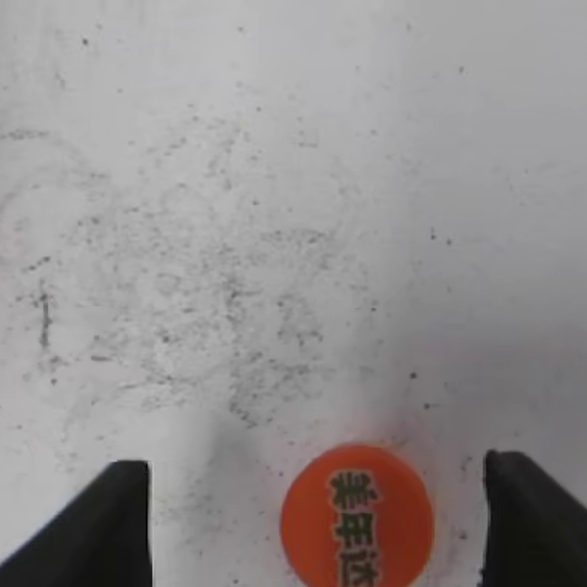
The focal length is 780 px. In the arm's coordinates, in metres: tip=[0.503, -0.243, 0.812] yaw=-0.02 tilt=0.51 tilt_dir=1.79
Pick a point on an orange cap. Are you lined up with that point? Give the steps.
Orange cap: at (355, 525)
Spot straight below the gripper: (332, 501)
Error right in the image ≈ 0.004 m
Error up in the image ≈ -0.004 m
Image right, in the arm's axes = (cos(yaw), sin(yaw)) = (cos(-0.02), sin(-0.02)) = (1.000, -0.020)
Image up, in the arm's axes = (-sin(yaw), cos(yaw)) = (0.020, 1.000)
Move = error right · image right + error up · image up = 0.004 · (1.000, -0.020) + (-0.004) · (0.020, 1.000) = (0.004, -0.004) m
New position = tip + move = (0.503, -0.243) + (0.004, -0.004) = (0.507, -0.247) m
Length of the move = √(0.004² + (-0.004)²) = 0.006 m
Lined up (within 0.02 m)? 0.006 < 0.02, so yes
